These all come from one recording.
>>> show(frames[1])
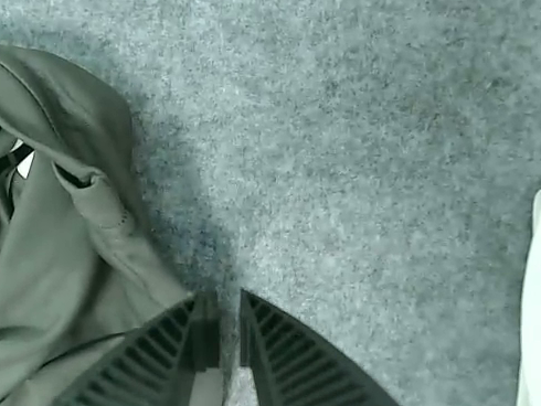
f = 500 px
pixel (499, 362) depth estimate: 23 centimetres
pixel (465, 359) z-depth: 23 centimetres
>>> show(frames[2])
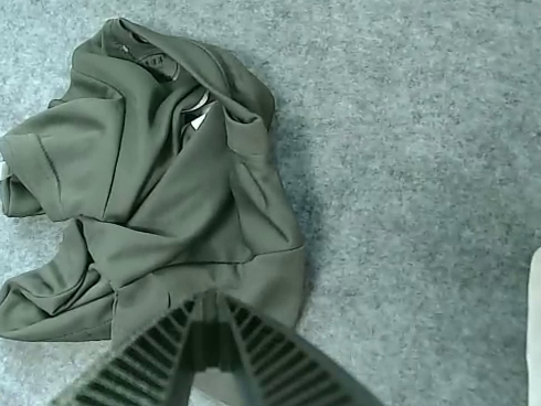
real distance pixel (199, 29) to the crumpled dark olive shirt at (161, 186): 12 centimetres
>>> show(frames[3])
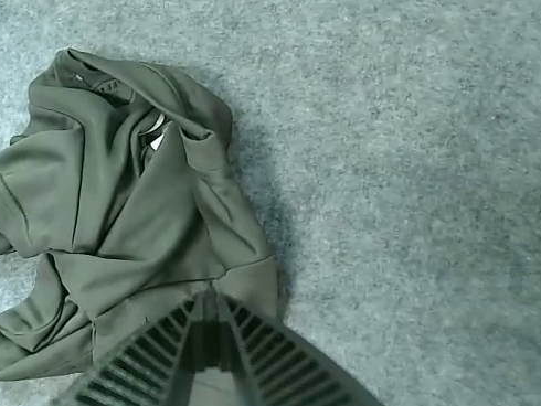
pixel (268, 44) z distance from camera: 33 centimetres
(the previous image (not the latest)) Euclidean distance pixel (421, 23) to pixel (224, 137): 15 centimetres
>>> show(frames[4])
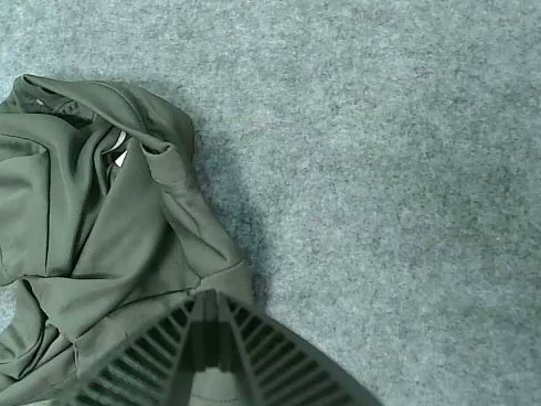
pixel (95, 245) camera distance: 29 centimetres
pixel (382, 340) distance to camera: 29 centimetres
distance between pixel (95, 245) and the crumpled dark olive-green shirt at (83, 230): 1 centimetre
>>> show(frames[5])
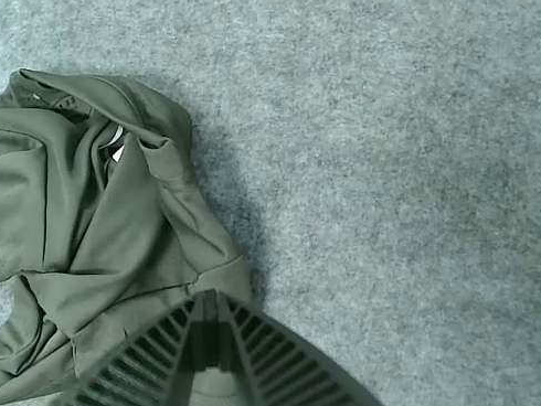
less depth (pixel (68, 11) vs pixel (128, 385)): pixel (128, 385)
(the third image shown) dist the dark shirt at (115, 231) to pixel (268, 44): 16 centimetres
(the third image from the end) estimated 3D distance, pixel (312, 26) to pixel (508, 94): 13 centimetres
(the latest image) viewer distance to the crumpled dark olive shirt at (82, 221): 28 centimetres
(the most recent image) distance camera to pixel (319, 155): 31 centimetres
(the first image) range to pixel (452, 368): 23 centimetres
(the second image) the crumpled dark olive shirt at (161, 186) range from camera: 29 centimetres
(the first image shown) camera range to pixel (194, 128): 23 centimetres
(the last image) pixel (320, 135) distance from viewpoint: 31 centimetres
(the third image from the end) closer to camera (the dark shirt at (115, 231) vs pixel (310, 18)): the dark shirt at (115, 231)
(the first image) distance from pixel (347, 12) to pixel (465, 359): 17 centimetres
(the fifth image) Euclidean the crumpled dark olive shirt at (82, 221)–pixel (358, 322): 17 centimetres
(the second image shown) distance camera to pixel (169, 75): 33 centimetres
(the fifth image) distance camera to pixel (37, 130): 31 centimetres
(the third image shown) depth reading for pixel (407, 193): 30 centimetres
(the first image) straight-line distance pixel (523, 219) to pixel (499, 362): 7 centimetres
